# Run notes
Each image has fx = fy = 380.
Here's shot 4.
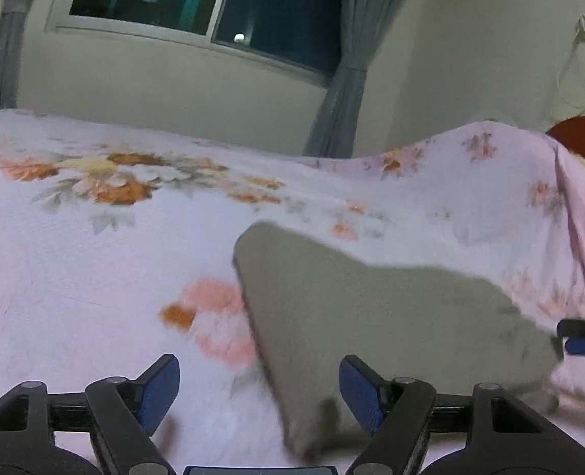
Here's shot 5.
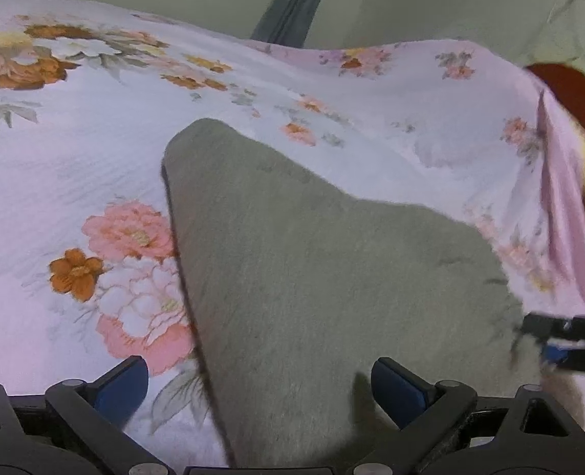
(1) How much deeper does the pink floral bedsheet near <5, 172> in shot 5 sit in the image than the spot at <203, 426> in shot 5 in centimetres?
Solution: About 5.3 cm.
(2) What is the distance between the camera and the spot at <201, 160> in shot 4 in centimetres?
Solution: About 85.9 cm.
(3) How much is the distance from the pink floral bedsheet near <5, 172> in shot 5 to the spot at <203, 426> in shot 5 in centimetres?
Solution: About 18.8 cm.
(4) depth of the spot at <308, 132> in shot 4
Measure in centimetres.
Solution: About 217.3 cm.
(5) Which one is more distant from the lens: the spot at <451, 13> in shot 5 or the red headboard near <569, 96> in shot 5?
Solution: The spot at <451, 13> in shot 5.
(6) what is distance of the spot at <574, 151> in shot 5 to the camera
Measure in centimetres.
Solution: About 61.9 cm.
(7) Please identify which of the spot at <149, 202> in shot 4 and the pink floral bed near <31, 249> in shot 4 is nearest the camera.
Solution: The pink floral bed near <31, 249> in shot 4.
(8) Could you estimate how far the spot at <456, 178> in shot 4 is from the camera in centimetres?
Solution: About 95.0 cm.
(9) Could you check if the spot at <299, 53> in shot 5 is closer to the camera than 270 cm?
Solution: Yep.
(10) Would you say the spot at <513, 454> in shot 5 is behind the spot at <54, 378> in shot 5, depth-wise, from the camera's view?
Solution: Nope.
